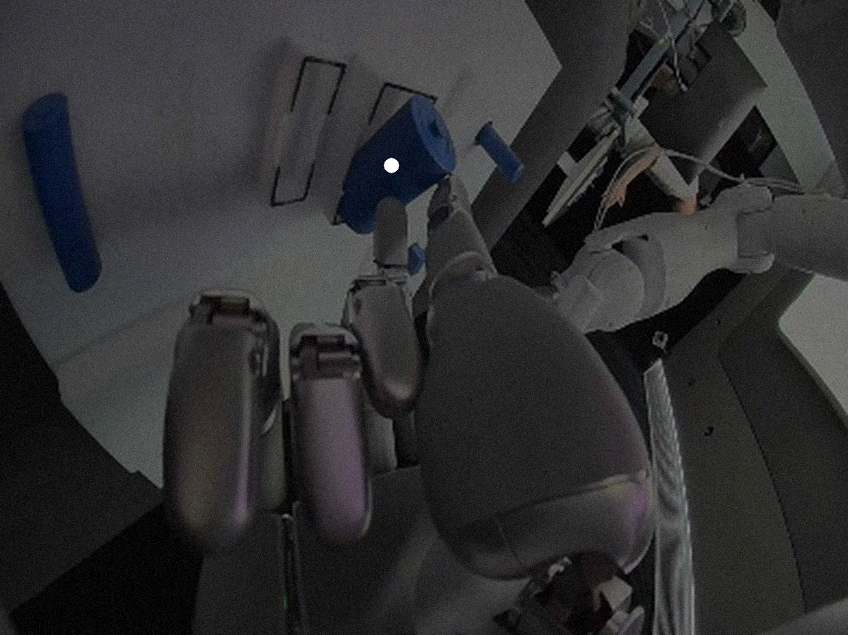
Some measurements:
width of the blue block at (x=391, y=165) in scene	3 cm
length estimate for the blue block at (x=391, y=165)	7 cm
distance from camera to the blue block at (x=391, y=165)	12 cm
